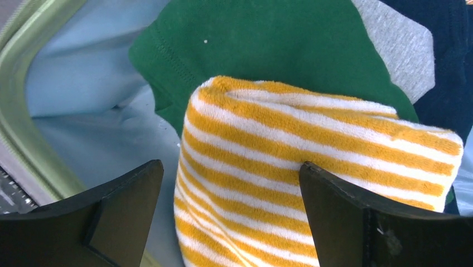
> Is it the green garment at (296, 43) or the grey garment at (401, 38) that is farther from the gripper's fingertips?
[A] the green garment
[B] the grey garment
B
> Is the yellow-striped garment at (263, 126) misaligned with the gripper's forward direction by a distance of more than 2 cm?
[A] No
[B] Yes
B
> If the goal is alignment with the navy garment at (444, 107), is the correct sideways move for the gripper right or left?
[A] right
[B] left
A
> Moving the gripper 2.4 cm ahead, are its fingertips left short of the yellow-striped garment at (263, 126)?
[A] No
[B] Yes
A
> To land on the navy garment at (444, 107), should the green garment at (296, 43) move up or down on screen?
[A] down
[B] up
A
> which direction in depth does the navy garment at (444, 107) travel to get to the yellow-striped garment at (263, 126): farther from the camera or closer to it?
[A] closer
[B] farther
A
